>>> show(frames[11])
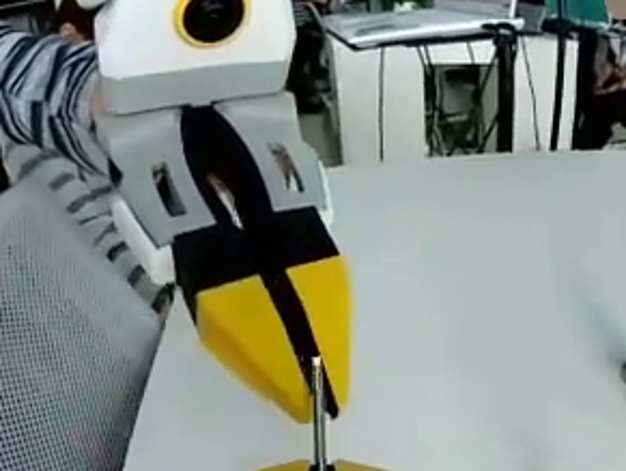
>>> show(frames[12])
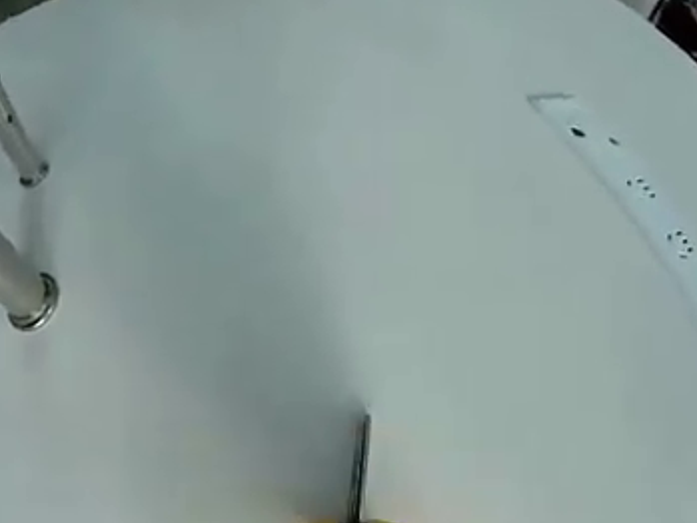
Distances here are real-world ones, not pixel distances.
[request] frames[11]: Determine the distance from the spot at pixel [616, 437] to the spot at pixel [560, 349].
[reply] about 8.1 cm
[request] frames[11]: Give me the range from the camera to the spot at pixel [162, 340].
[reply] about 33.1 cm
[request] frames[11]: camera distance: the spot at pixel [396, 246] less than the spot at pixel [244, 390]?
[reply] no
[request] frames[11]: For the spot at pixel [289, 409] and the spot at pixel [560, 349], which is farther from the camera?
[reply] the spot at pixel [560, 349]
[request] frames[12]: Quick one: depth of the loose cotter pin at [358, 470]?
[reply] about 12.2 cm
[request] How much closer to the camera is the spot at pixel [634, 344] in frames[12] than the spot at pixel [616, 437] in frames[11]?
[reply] 4.6 cm
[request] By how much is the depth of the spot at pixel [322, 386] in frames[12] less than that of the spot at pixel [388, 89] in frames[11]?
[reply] 192.0 cm
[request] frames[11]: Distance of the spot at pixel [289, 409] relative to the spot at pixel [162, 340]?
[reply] about 23.3 cm
